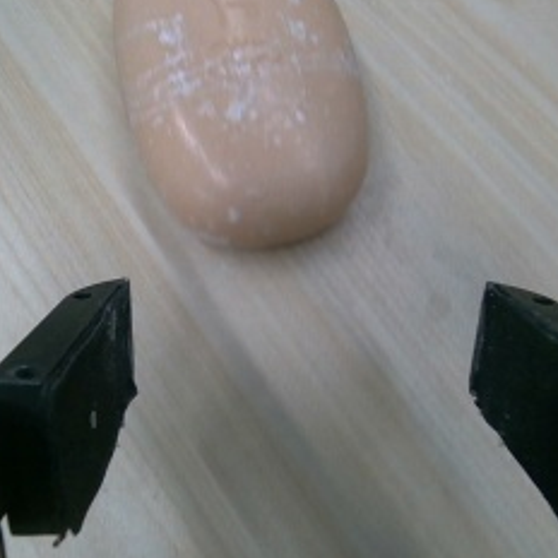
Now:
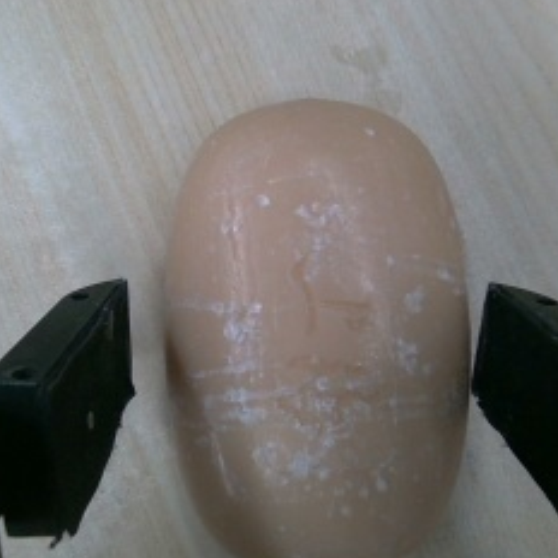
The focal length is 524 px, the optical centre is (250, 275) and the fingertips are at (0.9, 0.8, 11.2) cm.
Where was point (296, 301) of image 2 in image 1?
[207, 6]
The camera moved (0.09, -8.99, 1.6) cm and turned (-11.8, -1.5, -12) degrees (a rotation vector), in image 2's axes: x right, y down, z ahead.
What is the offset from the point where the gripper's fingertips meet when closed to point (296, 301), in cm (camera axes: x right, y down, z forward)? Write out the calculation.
Match in image 1: (207, 6)
Lens distortion: small
Without the rotation = (207, 6) rotated by (11.8, 1.5, 12) degrees = (293, -150)
Shift in y = -150 - 301 = -451 px
Pixels from centre = -150 - 275 = -425 px
Depth = (focal length × move down - pixels from centre × move ahead) / shift = (524 × (-8.99) - (-425) × 1.6) / (-451) = (-4710.76 - (-680)) / (-451) = -4030.76 / (-451) = 8.9 cm
Right of the camera = (x - centre x) × depth / focal length = (296 - 250) × 8.9 / 524 = 0.8 cm
Down from the camera = (y - centre y) × depth / focal length = (301 - 275) × 8.9 / 524 = 0.4 cm
From the fingertips = (right, down, depth) - fingertips = (0.8, 0.4, 8.9) - (0.9, 0.8, 11.2) = (-0.1, -0.4, -2.3) cm
If I closed now, would that point be between the fingertips? maybe
